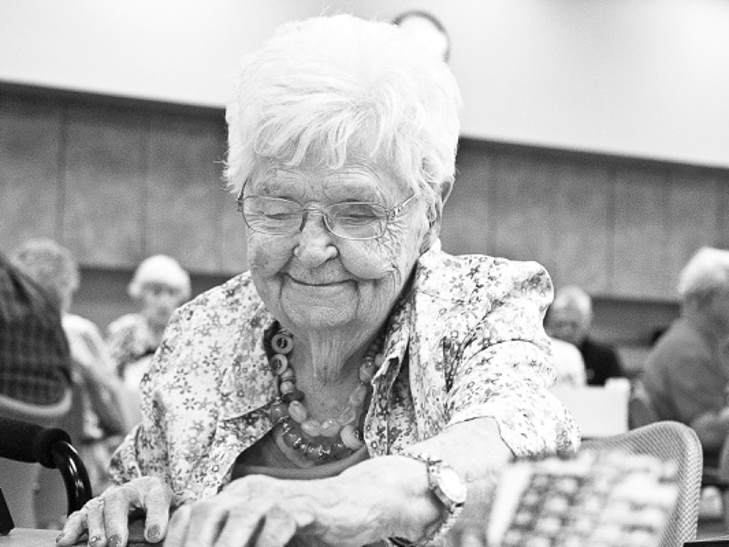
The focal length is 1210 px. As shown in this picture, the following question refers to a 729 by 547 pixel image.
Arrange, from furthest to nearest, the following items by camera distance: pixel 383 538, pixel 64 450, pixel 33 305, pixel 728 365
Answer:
1. pixel 728 365
2. pixel 33 305
3. pixel 64 450
4. pixel 383 538

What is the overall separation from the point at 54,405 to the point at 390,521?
7.80ft

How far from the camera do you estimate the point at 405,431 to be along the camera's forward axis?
1.51m

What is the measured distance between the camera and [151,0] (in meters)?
7.31

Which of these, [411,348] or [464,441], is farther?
[411,348]

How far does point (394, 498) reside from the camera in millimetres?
959

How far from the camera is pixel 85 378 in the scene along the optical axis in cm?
440

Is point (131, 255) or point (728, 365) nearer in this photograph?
point (728, 365)

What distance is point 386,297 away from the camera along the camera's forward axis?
59.5 inches

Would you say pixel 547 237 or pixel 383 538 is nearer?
pixel 383 538

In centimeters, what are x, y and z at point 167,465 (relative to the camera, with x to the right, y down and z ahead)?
(-28, 27, 170)

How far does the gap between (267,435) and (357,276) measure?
30cm

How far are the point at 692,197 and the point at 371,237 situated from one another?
26.6ft

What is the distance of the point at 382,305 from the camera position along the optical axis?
1514 mm

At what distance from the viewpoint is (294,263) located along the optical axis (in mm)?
1475

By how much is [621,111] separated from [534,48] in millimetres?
812

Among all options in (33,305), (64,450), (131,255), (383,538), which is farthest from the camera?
(131,255)

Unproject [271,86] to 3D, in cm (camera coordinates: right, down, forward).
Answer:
(-11, -22, 142)

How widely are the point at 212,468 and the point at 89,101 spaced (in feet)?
20.0

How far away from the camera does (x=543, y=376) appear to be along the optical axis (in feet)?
4.54

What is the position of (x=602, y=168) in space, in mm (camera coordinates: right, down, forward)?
(1747, -768, 8877)

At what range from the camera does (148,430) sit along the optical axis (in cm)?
170

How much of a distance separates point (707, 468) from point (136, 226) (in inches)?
165
